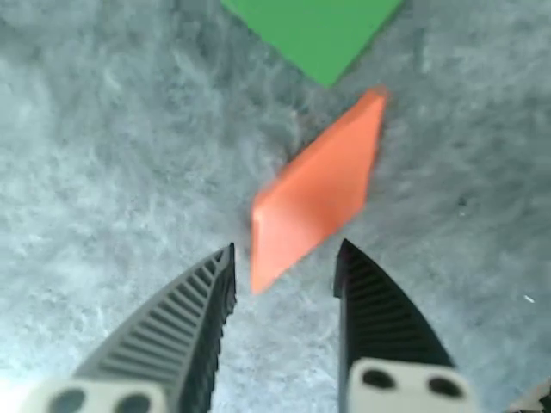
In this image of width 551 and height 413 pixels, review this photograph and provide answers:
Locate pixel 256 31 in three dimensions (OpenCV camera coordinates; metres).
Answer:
(-0.005, -0.048, 0.105)

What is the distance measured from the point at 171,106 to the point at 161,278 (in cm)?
6.1

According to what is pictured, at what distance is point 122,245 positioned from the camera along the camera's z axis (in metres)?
0.131

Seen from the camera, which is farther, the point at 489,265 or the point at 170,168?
the point at 489,265

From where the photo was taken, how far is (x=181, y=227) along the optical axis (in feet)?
0.428

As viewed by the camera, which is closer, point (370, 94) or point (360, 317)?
point (360, 317)

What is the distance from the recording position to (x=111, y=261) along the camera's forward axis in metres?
0.134

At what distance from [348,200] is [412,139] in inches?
1.11

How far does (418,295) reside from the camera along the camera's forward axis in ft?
0.506

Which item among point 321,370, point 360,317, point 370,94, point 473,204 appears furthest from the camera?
point 321,370

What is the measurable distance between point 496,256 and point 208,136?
116 millimetres

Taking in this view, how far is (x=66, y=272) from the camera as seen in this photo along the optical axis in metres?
0.134

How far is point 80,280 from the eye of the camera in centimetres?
13.6

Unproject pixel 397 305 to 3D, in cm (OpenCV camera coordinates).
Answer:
(3.1, 2.5, 9.8)

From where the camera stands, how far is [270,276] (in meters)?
0.138

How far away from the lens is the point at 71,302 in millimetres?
139

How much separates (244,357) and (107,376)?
89 millimetres

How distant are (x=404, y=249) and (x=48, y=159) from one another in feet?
0.402

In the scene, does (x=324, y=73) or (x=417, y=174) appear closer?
(x=324, y=73)

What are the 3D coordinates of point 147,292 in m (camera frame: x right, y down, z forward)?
(-0.045, 0.031, 0.141)

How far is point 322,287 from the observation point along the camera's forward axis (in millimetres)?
148

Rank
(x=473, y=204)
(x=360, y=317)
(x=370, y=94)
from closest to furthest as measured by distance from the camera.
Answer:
(x=360, y=317)
(x=370, y=94)
(x=473, y=204)

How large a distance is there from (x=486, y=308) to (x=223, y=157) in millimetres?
124
